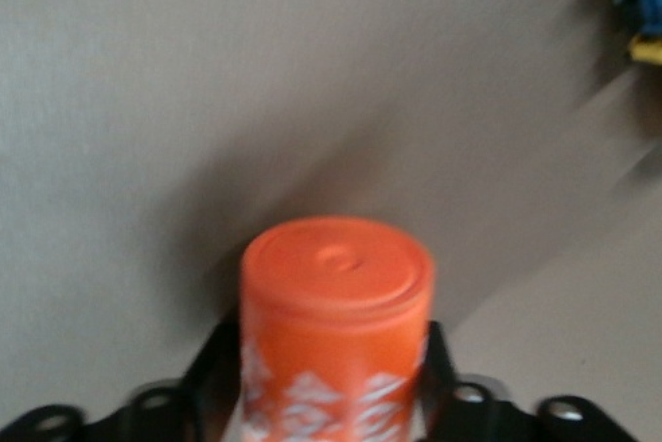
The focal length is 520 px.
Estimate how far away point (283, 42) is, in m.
0.127
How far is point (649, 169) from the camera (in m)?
0.160
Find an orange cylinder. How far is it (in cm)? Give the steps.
Location: (335, 287)
Edge pixels: (242, 342), (424, 342)
Apparent size = 424 - 242 = 182 px
True size: about 4.3 cm
Depth = focal length * true size / apparent size = 520 * 4.3 / 182 = 12.3 cm
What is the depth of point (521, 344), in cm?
17.2
